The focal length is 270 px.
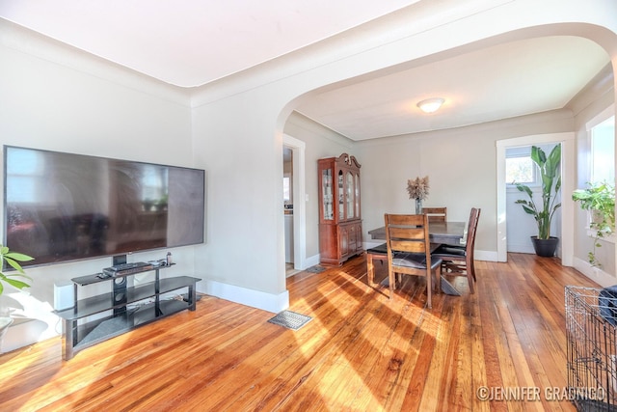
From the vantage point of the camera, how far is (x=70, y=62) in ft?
7.68

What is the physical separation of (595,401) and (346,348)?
134cm

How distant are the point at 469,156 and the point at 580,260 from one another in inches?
88.5

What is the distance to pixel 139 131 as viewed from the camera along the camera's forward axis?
112 inches

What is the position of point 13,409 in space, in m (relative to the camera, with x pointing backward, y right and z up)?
(-1.49, -1.64, -1.13)

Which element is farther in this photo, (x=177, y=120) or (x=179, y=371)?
(x=177, y=120)

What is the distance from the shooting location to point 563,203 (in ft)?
13.8

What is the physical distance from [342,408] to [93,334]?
209 cm

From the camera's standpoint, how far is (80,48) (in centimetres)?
219

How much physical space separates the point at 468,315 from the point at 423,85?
251cm

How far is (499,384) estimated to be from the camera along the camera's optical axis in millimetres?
1610

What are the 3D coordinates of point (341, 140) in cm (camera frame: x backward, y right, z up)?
(-564, 70, 139)

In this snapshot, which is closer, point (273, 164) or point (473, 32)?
point (473, 32)

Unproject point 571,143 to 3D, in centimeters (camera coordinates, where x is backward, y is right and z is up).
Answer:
(-412, 406, 97)

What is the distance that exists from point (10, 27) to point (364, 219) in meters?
5.66

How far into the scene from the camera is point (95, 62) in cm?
245

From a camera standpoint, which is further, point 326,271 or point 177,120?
point 326,271

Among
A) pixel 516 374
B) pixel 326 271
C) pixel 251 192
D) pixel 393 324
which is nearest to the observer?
pixel 516 374

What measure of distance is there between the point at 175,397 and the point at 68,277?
62.6 inches

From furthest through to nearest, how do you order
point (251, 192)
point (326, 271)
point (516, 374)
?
point (326, 271) > point (251, 192) > point (516, 374)

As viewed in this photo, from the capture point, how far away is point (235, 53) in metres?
2.32

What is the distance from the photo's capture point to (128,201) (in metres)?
2.45

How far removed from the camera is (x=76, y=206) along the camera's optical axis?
7.02 ft
